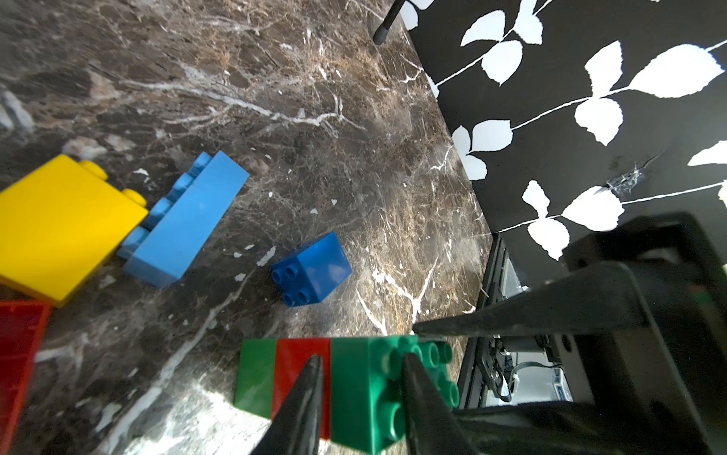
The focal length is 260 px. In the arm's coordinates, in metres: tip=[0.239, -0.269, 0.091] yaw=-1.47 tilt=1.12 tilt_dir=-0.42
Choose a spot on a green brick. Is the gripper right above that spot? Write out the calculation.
Green brick: pixel (255, 378)
Going straight down, the gripper lands at: (357, 365)
Error right in the picture ≈ -0.007 m
Error up in the picture ≈ -0.007 m
Picture right, in the arm's axes = (cos(yaw), sin(yaw)) = (cos(-1.47), sin(-1.47)) = (0.101, -0.995)
Picture up, in the arm's axes = (-sin(yaw), cos(yaw)) = (0.995, 0.101)
Move = error right × picture right + error up × picture up = -0.007 × (0.101, -0.995) + (-0.007) × (0.995, 0.101) = (-0.008, 0.006) m
Goal = tip + move = (0.239, -0.269) + (-0.008, 0.006) = (0.231, -0.263) m
Length of the move = √((-0.008)² + 0.006²) = 0.010 m
Lined up (within 0.02 m)? 0.010 < 0.02, so yes
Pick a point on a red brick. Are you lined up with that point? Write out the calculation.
Red brick: pixel (299, 350)
Going straight down, the gripper lands at: (357, 365)
Error right in the picture ≈ -0.006 m
Error up in the picture ≈ 0.005 m
Picture right, in the arm's axes = (cos(yaw), sin(yaw)) = (cos(-1.47), sin(-1.47)) = (0.101, -0.995)
Picture up, in the arm's axes = (-sin(yaw), cos(yaw)) = (0.995, 0.101)
Move = error right × picture right + error up × picture up = -0.006 × (0.101, -0.995) + 0.005 × (0.995, 0.101) = (0.004, 0.006) m
Goal = tip + move = (0.239, -0.269) + (0.004, 0.006) = (0.243, -0.263) m
Length of the move = √(0.004² + 0.006²) = 0.007 m
Lined up (within 0.02 m)? 0.007 < 0.02, so yes
